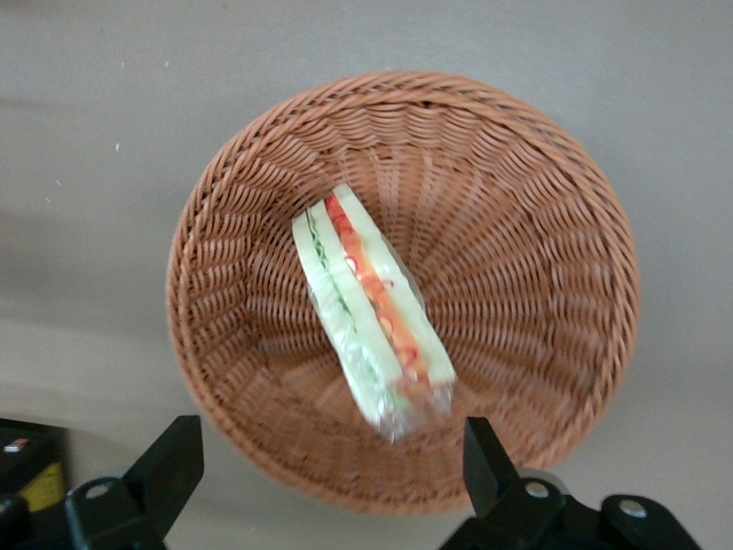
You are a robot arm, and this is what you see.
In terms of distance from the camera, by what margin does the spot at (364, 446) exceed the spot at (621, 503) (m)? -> 0.247
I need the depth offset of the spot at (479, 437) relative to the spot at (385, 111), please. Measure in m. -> -0.128
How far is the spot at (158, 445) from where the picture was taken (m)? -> 0.126
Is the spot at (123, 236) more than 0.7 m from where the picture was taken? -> No
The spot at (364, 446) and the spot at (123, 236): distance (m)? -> 0.243
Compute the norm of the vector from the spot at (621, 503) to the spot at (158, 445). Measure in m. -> 0.119
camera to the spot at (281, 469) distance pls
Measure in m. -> 0.314
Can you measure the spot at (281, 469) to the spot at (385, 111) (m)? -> 0.249
